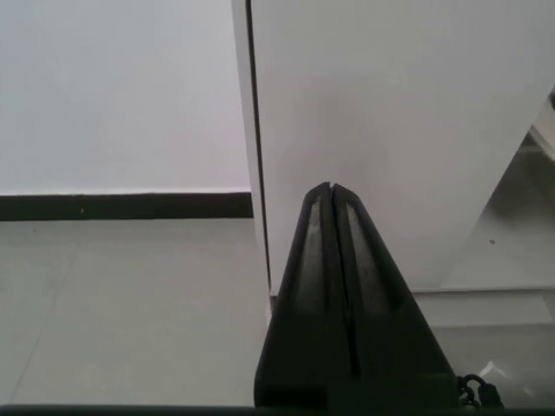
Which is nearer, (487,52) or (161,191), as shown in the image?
(487,52)

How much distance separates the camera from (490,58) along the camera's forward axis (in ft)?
0.772

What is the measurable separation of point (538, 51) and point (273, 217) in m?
0.235

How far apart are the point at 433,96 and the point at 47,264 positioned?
0.638m

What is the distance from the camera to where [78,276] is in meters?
0.619

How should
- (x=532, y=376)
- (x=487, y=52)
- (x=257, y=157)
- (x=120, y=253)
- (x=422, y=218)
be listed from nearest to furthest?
(x=487, y=52), (x=257, y=157), (x=422, y=218), (x=532, y=376), (x=120, y=253)

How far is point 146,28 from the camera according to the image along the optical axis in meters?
0.454

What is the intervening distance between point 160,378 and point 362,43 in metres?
0.492

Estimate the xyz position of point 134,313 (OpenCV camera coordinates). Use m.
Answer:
(-0.216, 0.160, 0.578)

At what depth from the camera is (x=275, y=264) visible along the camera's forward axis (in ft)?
1.324

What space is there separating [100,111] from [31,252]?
0.951 ft

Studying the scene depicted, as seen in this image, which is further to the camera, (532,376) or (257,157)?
(532,376)

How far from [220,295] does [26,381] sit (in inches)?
11.10

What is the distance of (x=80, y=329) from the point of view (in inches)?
22.27

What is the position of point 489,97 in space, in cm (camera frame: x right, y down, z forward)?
(15.0, -7.8, 25.6)

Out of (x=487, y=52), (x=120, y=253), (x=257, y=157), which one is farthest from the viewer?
(x=120, y=253)

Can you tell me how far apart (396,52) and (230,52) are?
285 mm

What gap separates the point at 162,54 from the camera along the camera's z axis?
47.6 cm

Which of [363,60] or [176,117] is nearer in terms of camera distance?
[363,60]

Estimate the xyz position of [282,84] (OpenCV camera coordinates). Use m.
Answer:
(0.004, -0.082, 0.250)

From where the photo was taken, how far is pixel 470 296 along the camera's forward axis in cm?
57.1

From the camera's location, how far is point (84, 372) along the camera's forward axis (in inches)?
20.78

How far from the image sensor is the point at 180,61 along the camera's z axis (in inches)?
18.93
